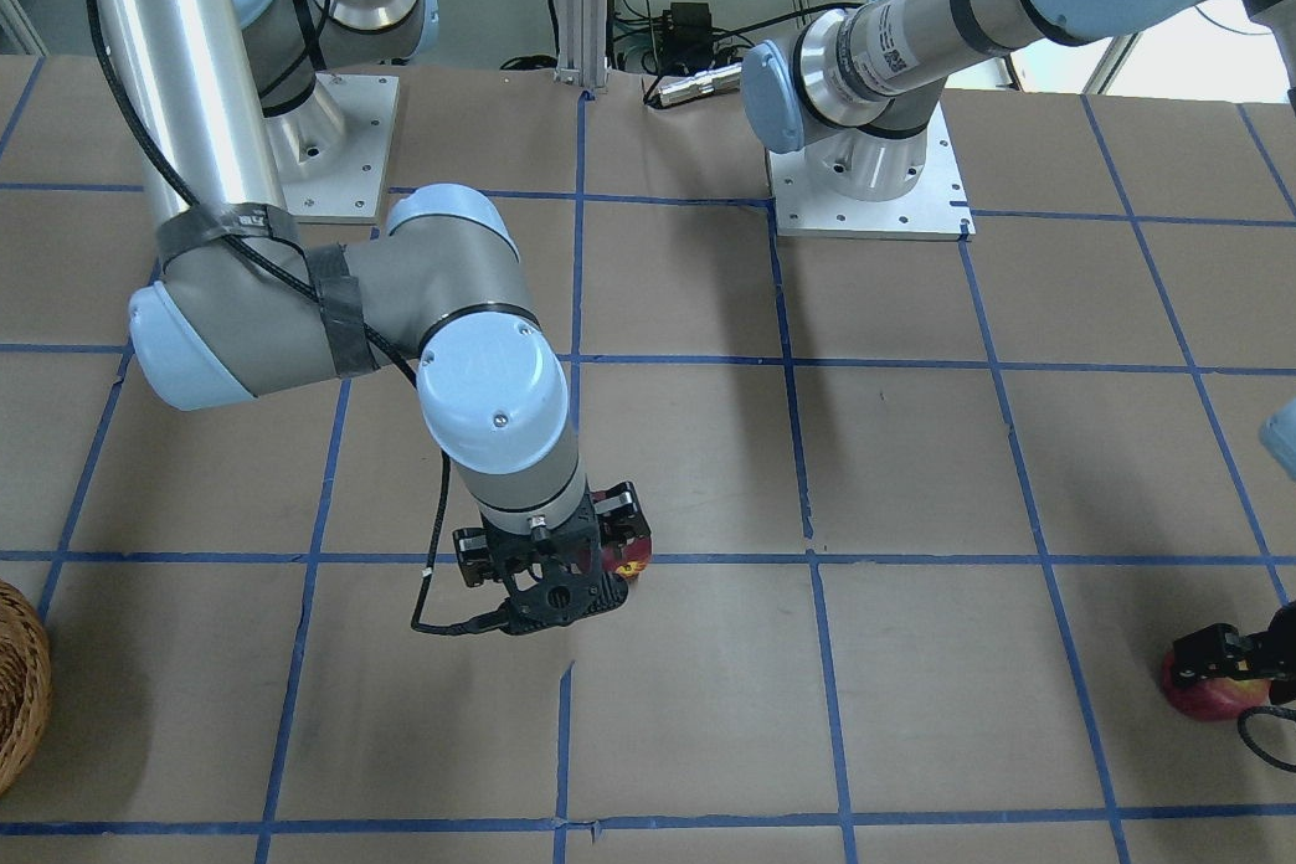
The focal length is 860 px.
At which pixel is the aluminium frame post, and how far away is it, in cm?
(582, 0), 108.8 cm
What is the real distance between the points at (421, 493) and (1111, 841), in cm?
70.5
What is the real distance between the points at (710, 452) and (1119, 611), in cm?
43.3
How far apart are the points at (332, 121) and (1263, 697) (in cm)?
114.9
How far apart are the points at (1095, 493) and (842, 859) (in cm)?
46.7
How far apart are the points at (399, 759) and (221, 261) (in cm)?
46.5
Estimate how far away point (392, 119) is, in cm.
113.6
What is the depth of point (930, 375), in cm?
98.7
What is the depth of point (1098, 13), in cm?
56.0
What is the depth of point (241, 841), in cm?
71.5
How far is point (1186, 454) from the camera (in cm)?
94.7
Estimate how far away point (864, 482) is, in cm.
91.0
